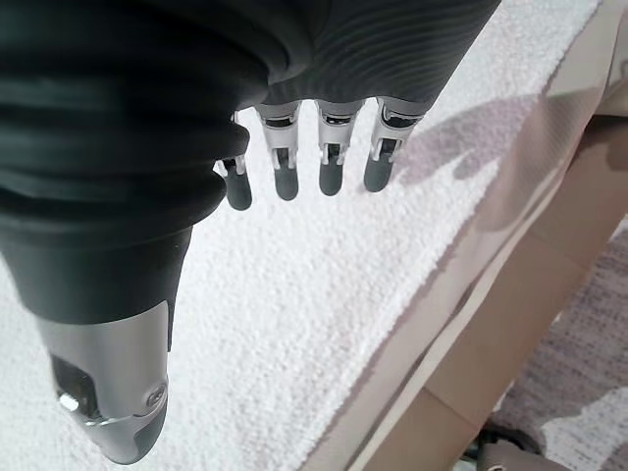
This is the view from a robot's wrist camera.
The spot at pixel <498, 434> is how far from the camera?
1. 265 millimeters
2. 890 millimeters
3. 145 millimeters
4. 486 millimeters
Answer: 4
how much further is the spot at pixel <497, 357> than the spot at pixel <447, 214> from the cam
1. 54 millimeters
2. 104 millimeters
Answer: 2
Depth reading at the spot at pixel <119, 158>?
1. 158 millimeters
2. 26 millimeters
3. 47 millimeters
4. 86 millimeters
Answer: 3
Quick check: how far is the spot at pixel <447, 214> from the spot at pixel <498, 434>?
1. 442 millimeters
2. 891 millimeters
Answer: 1
